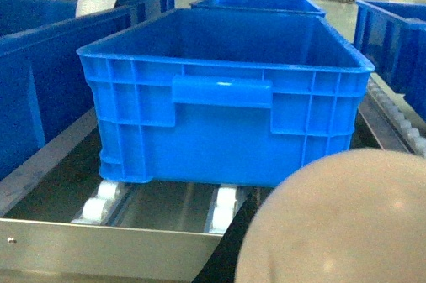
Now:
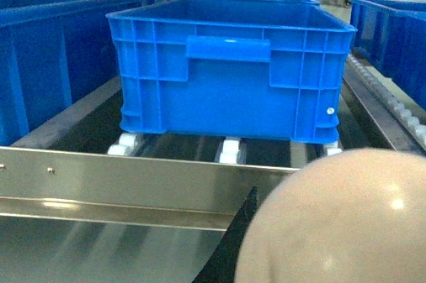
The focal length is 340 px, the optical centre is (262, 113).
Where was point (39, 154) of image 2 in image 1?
out of view
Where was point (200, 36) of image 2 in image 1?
[189, 76]
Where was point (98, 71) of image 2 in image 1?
[79, 100]
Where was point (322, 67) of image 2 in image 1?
[332, 112]
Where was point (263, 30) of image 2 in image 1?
[263, 70]
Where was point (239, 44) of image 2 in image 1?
[235, 88]
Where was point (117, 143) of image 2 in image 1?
[95, 194]
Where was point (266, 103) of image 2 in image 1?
[267, 150]
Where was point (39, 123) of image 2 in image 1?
[1, 174]
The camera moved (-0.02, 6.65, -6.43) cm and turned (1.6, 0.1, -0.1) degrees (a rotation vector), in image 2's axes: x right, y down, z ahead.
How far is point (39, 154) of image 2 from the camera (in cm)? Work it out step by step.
In image 1: out of view, so can't triangulate
Estimated depth ~ 38.0 cm
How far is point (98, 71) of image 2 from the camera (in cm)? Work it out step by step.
In image 1: (79, 100)
Lens distortion: small
Corrected for the turn = (79, 100) rotated by (-1.6, -0.1, 0.1) degrees = (78, 109)
Shift in y = 109 - 71 = 38 px
Pixels from centre = 109 - 113 = -4 px
Depth = (focal length * move down - pixels from centre * move ahead) / shift = (340 * 6.65 - (-4) * (-6.43)) / 38 = (2261 - 25.72) / 38 = 2235.28 / 38 = 58.8 cm
